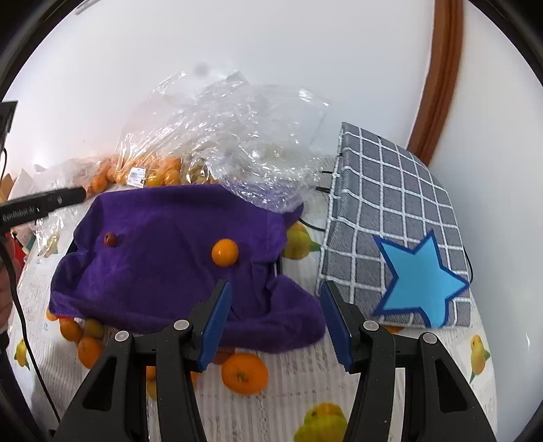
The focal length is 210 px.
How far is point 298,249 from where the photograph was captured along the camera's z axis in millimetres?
276

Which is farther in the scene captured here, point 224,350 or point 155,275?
point 155,275

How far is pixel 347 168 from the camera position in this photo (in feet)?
0.935

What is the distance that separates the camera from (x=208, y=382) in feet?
0.527

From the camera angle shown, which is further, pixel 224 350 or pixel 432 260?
pixel 432 260

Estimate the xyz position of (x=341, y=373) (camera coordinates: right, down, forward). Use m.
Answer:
(0.067, 0.145, 0.170)

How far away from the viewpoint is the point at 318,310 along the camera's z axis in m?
0.193

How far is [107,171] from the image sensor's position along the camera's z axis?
1.144 ft

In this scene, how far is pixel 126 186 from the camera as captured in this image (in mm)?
356

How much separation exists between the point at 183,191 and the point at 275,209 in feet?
0.483

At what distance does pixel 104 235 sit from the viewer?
0.262m

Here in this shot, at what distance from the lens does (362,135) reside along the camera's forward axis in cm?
32.3

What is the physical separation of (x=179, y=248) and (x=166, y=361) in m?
0.226

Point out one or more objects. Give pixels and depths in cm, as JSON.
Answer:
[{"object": "small orange fruit", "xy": [225, 252], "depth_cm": 23.1}, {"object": "blue star", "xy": [419, 278], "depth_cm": 21.8}, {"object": "purple cloth", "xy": [170, 258], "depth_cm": 24.8}, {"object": "small red fruit", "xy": [110, 239], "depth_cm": 24.0}]

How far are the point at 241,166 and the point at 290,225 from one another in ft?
0.380

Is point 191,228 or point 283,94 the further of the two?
point 191,228

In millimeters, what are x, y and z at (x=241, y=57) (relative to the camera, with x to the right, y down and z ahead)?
(-65, -333, 295)

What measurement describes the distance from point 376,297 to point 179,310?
0.221 metres
